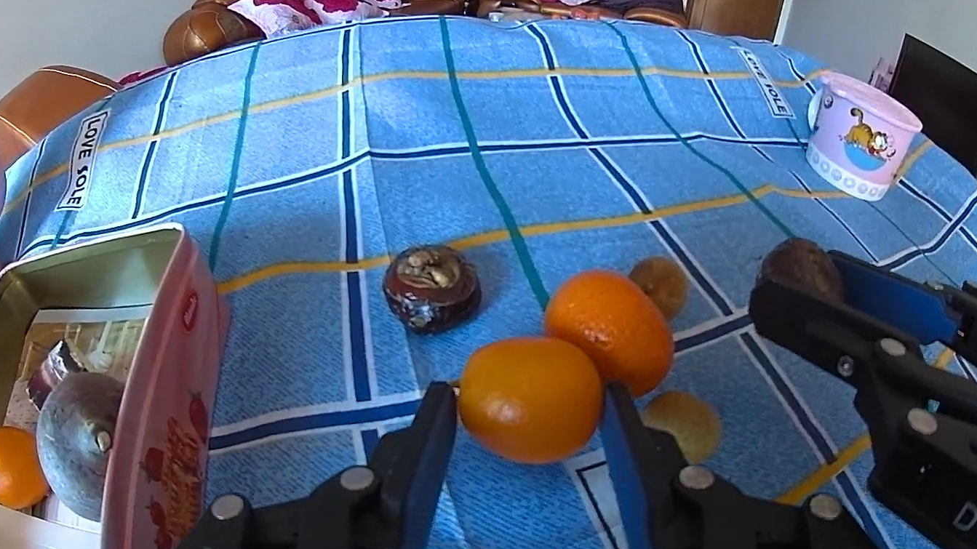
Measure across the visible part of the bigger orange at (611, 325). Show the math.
Real size ~ 4.2 cm
Endpoints: (561, 285), (668, 371)
Size in the image = sqrt((668 - 561)**2 + (371 - 285)**2) = 137 px
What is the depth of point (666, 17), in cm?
272.4
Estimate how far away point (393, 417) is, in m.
0.141
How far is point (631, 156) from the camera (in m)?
0.280
